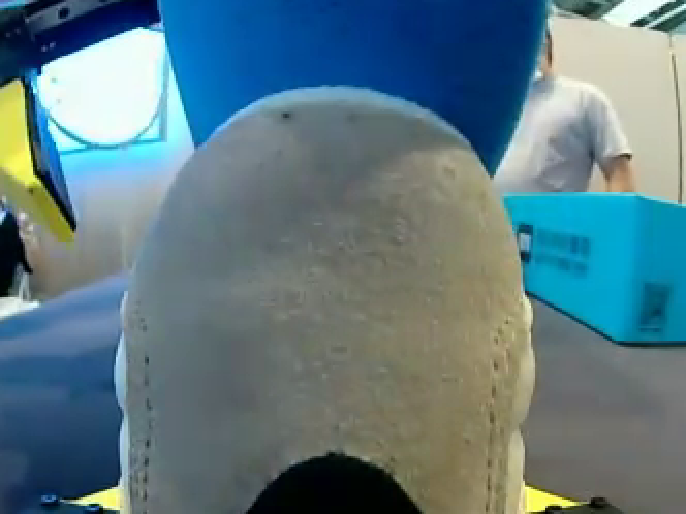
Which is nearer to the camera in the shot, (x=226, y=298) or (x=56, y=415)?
(x=226, y=298)

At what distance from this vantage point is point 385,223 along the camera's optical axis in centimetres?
6.3

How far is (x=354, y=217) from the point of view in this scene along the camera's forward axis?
63 mm

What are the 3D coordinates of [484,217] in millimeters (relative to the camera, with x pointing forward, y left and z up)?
(68, -23, 7)

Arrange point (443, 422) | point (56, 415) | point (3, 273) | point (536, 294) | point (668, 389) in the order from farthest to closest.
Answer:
1. point (3, 273)
2. point (536, 294)
3. point (668, 389)
4. point (56, 415)
5. point (443, 422)

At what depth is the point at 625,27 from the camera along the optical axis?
1.55m

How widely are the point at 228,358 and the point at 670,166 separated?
221.4 cm

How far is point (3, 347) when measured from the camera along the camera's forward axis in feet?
0.95

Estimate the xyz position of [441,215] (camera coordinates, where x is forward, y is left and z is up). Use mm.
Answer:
(65, -15, 7)

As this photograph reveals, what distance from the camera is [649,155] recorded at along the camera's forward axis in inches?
63.39

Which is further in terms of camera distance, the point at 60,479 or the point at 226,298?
the point at 60,479

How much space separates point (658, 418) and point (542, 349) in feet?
0.44

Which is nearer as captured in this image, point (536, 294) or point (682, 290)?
point (682, 290)

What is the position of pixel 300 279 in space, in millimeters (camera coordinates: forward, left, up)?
(61, 6, -3)

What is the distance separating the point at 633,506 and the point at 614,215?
0.32m

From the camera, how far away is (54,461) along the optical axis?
0.492 ft

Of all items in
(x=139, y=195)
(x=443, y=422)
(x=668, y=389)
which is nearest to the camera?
(x=443, y=422)

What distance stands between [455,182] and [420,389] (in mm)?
32

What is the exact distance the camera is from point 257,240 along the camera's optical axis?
0.206ft

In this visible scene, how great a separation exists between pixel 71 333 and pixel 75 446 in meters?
0.21

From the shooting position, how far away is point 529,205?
1.885ft

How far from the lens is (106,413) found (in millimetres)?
201

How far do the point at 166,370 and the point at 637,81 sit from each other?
2.24 meters
